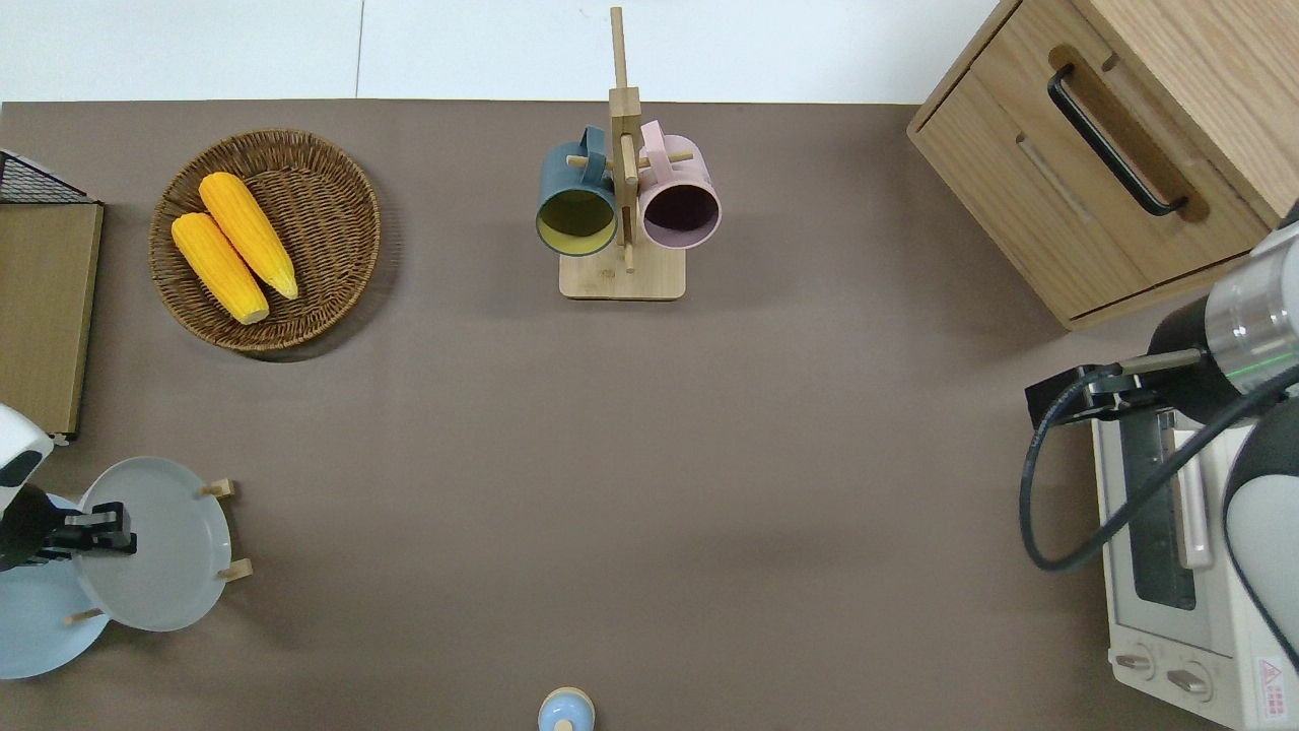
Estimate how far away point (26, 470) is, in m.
0.544
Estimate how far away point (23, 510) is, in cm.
56.6
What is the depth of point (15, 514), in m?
0.559
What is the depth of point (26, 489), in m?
0.581
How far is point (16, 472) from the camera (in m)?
0.538
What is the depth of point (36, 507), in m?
0.580
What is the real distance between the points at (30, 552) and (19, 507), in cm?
4.4
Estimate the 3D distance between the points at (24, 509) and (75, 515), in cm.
5.0
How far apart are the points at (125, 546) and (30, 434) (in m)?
0.198
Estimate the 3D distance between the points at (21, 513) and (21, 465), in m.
0.055
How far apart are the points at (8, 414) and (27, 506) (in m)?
0.080
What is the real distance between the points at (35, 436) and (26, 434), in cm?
0.6
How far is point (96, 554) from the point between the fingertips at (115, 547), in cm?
1.6
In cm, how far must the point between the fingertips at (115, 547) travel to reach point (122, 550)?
2.9
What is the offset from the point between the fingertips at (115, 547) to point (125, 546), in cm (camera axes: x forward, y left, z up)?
-1.8, -2.3, 0.6
